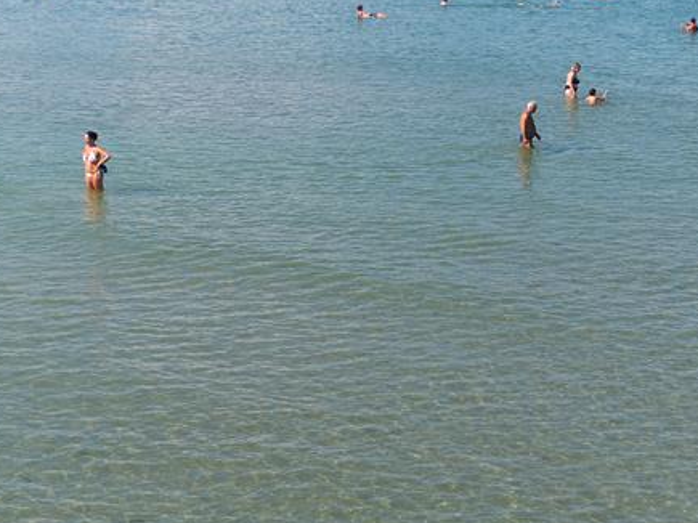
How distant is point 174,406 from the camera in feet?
67.6

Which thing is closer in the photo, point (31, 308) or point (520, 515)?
point (520, 515)

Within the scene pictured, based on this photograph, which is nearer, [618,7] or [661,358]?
[661,358]

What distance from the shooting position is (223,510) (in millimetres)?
17556

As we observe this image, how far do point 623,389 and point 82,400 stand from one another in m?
7.44

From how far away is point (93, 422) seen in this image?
66.0ft

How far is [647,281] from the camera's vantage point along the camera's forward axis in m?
25.9

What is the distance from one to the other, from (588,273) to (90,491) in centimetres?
1136

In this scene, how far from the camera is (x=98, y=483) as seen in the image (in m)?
18.3

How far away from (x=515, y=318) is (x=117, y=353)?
621 cm

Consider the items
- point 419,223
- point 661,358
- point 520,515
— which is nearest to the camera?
point 520,515

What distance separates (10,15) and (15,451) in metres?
47.9

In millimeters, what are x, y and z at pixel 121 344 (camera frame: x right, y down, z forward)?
(-3436, 1255, 23174)

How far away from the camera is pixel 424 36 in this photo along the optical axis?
188 feet

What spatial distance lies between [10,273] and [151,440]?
858 centimetres

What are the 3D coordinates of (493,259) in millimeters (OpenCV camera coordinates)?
(2602, -42, 27448)

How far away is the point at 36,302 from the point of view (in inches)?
1002

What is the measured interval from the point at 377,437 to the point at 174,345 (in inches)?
187

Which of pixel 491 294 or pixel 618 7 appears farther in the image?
pixel 618 7

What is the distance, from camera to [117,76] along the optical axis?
4762cm

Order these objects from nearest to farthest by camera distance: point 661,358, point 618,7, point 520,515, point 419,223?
1. point 520,515
2. point 661,358
3. point 419,223
4. point 618,7

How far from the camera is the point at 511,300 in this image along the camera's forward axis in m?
24.9

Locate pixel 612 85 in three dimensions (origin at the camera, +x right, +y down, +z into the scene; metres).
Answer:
(7.80, -5.19, 45.35)
